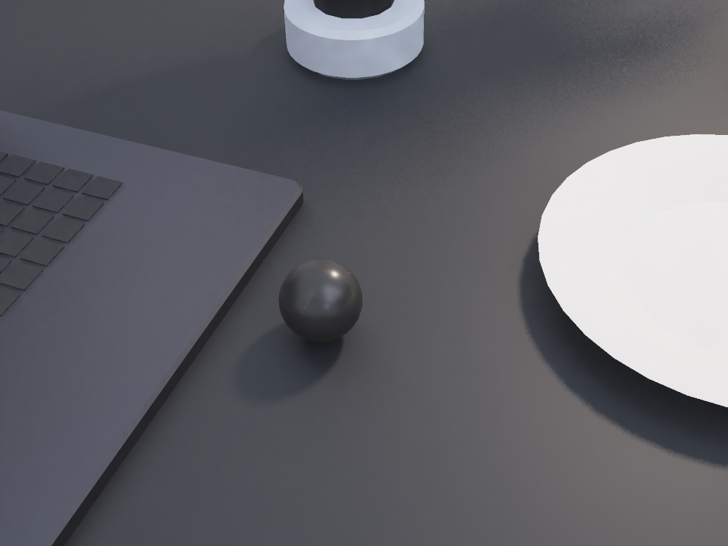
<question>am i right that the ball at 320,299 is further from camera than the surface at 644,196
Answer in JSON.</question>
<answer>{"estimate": false}</answer>
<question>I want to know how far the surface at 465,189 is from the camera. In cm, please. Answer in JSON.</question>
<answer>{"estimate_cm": 59.9}</answer>
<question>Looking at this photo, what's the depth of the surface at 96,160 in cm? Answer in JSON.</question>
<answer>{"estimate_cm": 60.5}</answer>
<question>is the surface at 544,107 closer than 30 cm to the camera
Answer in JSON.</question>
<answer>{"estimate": false}</answer>
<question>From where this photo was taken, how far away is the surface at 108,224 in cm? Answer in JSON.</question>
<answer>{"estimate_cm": 56.4}</answer>
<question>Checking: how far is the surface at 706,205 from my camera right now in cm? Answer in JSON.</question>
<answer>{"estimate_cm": 57.8}</answer>
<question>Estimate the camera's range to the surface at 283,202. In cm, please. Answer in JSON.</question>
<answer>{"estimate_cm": 57.4}</answer>
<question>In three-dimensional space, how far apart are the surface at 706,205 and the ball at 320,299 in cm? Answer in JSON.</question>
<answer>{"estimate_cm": 23.0}</answer>
